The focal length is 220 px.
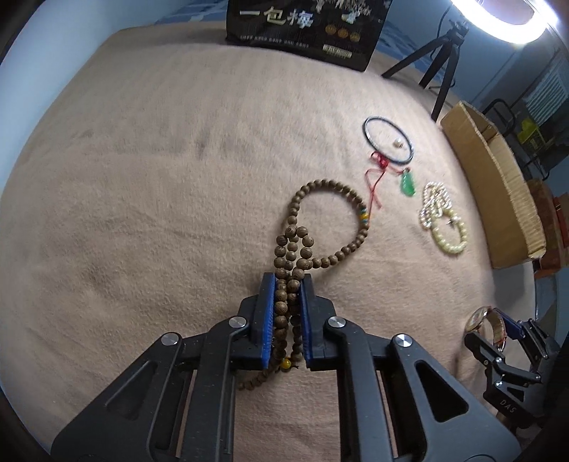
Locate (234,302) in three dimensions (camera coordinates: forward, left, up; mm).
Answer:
(128, 32, -49)

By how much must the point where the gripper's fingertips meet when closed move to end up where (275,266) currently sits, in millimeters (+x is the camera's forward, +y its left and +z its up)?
(6, 6, 8)

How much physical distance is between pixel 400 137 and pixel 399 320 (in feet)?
0.674

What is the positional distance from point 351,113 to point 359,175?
9.2 centimetres

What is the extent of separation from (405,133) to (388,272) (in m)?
0.186

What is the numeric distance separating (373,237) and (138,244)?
0.577ft

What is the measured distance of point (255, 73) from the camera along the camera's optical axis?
8.66 inches

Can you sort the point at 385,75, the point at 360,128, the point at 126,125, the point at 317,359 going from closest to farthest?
the point at 317,359 → the point at 126,125 → the point at 360,128 → the point at 385,75

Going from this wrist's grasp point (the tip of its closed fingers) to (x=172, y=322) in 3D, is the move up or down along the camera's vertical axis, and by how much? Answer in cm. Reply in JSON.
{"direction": "down", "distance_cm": 2.8}

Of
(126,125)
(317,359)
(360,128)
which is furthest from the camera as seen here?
(360,128)

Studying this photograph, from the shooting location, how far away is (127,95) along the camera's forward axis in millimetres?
175

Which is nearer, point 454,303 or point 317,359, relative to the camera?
point 317,359

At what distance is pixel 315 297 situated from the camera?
96mm

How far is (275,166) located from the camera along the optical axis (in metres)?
0.171

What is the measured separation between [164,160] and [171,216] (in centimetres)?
5.2

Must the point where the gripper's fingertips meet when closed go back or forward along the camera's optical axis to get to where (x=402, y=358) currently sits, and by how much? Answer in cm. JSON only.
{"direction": "back", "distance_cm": 7.9}

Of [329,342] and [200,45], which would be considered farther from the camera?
[200,45]

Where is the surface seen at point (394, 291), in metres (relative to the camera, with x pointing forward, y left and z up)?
(0.150, -0.085, -0.052)

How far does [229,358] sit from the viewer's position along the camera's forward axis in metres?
0.056

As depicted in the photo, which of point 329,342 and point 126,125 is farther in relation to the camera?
point 126,125

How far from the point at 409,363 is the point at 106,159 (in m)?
0.245

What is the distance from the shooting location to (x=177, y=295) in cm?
12.2

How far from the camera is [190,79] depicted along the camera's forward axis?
198mm

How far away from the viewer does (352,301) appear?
0.463ft

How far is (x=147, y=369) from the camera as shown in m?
0.047

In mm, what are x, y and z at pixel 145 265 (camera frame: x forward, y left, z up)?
(124, 94, -28)

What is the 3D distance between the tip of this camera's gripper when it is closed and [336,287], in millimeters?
39
